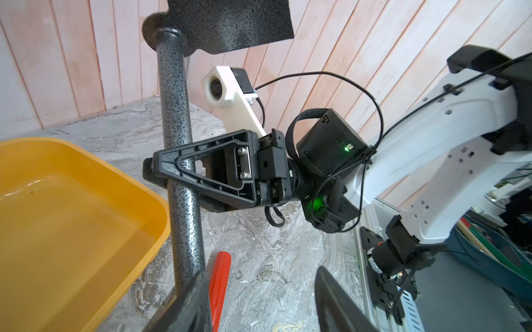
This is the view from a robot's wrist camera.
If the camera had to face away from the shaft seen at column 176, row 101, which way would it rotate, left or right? right
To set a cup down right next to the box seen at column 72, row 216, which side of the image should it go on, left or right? left
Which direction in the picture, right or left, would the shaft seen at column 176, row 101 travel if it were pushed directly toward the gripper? right
